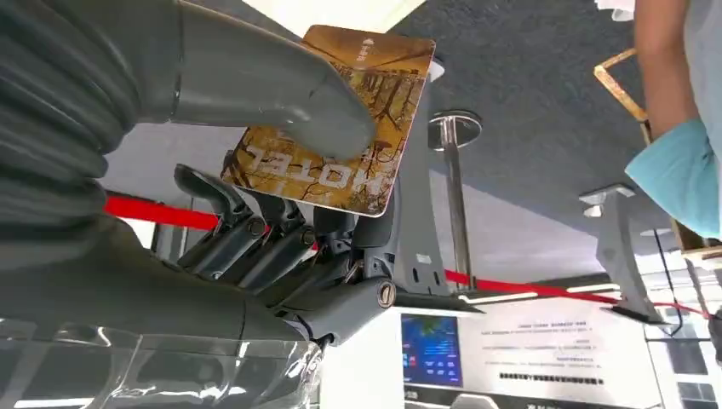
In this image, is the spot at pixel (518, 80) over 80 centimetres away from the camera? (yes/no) yes
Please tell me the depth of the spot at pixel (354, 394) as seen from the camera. From the lens, the spot at pixel (354, 394) is about 313.2 centimetres away.
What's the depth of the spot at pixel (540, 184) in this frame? The distance between the lens and the spot at pixel (540, 184) is 273.9 centimetres.
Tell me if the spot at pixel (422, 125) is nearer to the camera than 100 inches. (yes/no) yes
